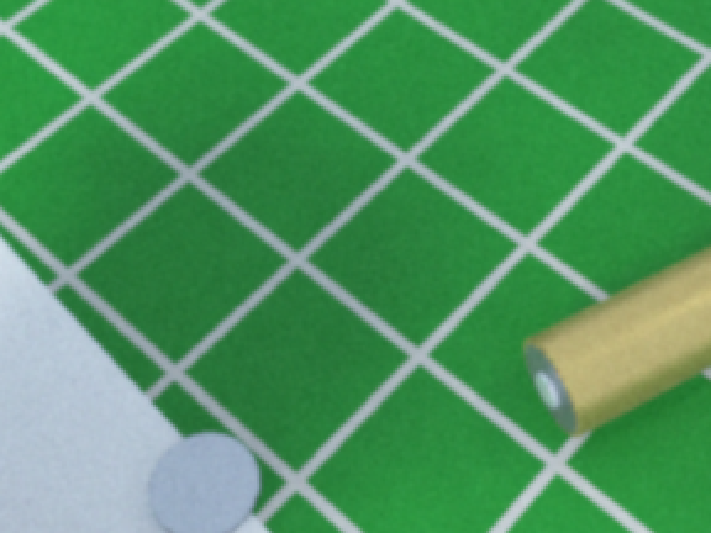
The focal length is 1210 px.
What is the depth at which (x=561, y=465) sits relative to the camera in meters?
0.24

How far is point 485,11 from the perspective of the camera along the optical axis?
0.30m

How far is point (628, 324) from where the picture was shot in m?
0.23

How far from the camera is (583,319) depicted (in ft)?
0.76

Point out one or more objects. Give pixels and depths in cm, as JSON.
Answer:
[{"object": "coin", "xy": [203, 487], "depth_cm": 23.8}, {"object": "battery", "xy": [697, 312], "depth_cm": 22.8}]
